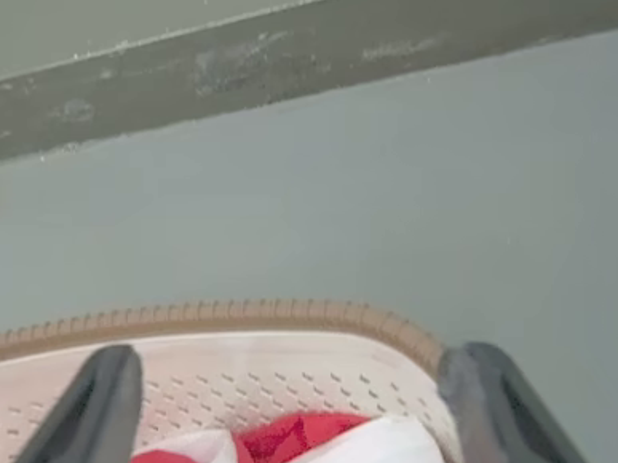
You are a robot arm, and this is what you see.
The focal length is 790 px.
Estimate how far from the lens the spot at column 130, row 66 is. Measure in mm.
500 millimeters
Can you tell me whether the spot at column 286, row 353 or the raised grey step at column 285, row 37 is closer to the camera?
the spot at column 286, row 353
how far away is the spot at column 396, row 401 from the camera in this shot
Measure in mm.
322 millimeters
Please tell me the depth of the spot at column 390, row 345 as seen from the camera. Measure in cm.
27.3 centimeters
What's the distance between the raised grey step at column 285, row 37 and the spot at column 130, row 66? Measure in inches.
4.0 inches
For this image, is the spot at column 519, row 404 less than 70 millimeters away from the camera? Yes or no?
no
